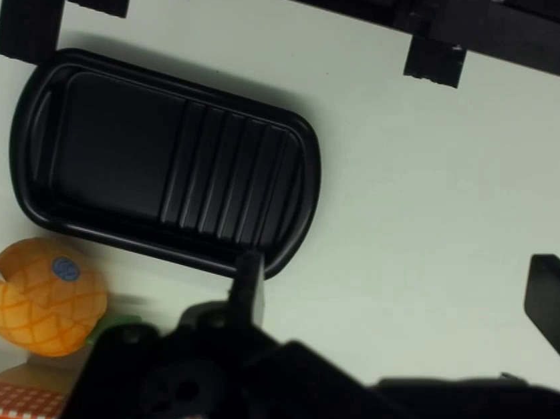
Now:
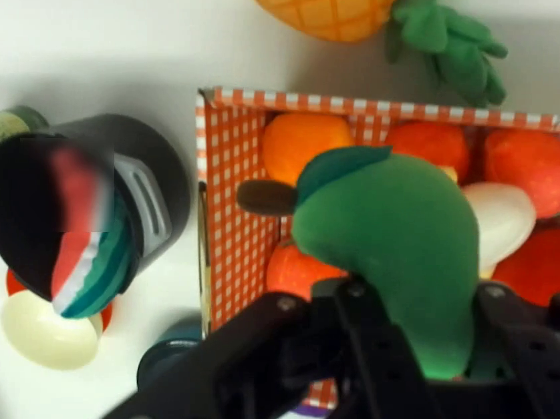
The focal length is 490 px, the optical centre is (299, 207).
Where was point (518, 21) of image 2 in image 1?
hidden
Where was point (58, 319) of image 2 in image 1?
out of view
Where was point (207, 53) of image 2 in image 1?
out of view
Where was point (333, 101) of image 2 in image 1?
[22, 414]
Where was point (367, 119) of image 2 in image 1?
hidden
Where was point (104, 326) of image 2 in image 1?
out of view
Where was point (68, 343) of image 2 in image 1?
out of view
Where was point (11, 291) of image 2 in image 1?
out of view
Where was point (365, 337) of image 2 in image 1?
on the gripper
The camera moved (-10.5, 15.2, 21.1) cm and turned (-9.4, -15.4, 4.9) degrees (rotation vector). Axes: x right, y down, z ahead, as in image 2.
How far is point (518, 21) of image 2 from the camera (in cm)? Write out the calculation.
Same point in image 1: hidden, so can't triangulate
Depth by eye ≈ 28.4 cm
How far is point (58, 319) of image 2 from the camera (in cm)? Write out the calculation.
Same point in image 1: out of view, so can't triangulate
Depth by eye ≈ 39.7 cm
